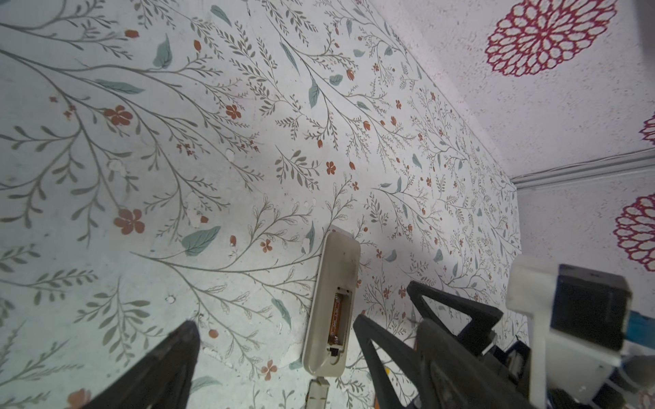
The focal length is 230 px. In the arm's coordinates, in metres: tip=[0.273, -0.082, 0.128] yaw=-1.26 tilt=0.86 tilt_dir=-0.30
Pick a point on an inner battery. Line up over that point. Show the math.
Inner battery: pixel (336, 315)
Going straight down, the gripper lands at: (223, 293)
Gap right in the picture ≈ 0.110 m
Gap up in the picture ≈ -0.028 m
Picture right, in the arm's axes = (cos(yaw), sin(yaw)) = (cos(-1.26), sin(-1.26)) = (0.306, -0.952)
Picture up, in the arm's axes = (-sin(yaw), cos(yaw)) = (0.952, 0.306)
Move = gap right · picture right + gap up · picture up = 0.110 · (0.306, -0.952) + (-0.028) · (0.952, 0.306) = (0.007, -0.113) m
New position = tip + move = (0.273, -0.082) + (0.007, -0.113) = (0.280, -0.195) m
Length of the move = √(0.007² + (-0.113)²) = 0.113 m
Lined up before the move (within 0.02 m)? 0.113 ≥ 0.02, so no
